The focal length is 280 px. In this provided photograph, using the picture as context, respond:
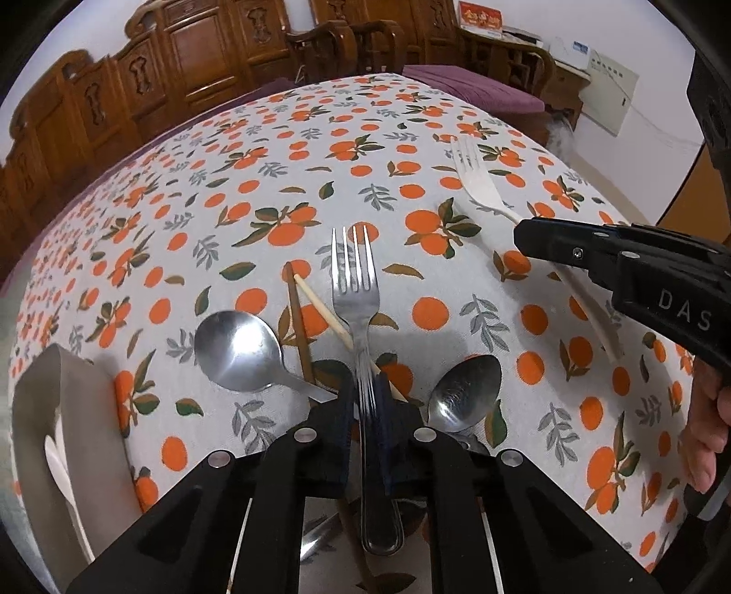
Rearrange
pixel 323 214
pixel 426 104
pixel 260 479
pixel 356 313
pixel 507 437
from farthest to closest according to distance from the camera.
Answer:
pixel 426 104 > pixel 323 214 > pixel 356 313 > pixel 507 437 > pixel 260 479

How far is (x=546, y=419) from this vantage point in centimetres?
12.2

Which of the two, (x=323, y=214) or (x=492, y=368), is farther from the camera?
(x=323, y=214)

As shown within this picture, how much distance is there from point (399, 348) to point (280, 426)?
0.074 m

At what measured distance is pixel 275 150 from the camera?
0.854 feet

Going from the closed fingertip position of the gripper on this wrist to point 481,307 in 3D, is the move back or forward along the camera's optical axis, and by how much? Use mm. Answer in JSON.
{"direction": "forward", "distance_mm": 27}

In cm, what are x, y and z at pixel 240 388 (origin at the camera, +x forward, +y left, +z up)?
(13.5, 6.6, -4.1)

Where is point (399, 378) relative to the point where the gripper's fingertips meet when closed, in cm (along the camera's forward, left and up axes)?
(0.9, -1.8, 0.1)

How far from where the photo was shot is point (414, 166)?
231mm

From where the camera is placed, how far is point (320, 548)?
0.097 m

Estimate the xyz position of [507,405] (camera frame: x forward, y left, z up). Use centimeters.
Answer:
(12.8, -7.5, -4.9)

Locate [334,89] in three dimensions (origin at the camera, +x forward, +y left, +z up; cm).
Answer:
(37.5, 5.3, 38.6)

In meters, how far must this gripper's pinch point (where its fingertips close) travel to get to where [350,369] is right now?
0.015

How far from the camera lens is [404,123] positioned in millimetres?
283

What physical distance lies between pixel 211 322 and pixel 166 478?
0.329ft

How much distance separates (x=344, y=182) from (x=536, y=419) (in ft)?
0.725

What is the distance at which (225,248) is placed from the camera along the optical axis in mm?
189

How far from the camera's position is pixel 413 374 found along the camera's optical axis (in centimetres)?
14.0

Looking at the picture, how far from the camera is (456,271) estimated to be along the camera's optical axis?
0.559 feet

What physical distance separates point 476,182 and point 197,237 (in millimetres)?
214

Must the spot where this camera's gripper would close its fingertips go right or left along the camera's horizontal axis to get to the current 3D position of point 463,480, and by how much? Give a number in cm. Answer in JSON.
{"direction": "right", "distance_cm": 2.6}

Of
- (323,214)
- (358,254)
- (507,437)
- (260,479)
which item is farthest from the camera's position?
(323,214)

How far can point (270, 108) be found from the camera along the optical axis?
342mm

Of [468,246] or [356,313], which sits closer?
[356,313]

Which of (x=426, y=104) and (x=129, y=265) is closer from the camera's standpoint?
(x=129, y=265)

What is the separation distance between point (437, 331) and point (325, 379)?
0.214ft

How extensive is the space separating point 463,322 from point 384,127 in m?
0.255
